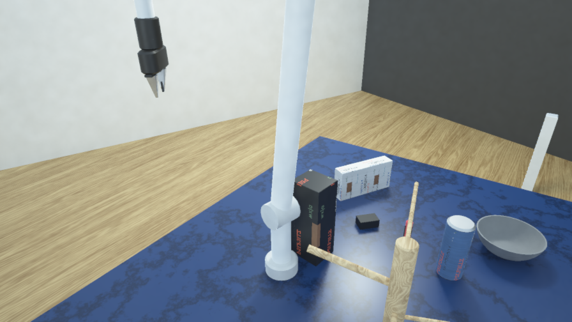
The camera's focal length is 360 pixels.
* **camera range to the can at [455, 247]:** 71.3 cm
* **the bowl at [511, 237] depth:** 85.9 cm
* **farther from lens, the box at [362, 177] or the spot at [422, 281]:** The box at [362, 177]
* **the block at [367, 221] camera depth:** 90.0 cm
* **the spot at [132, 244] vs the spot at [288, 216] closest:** The spot at [288, 216]
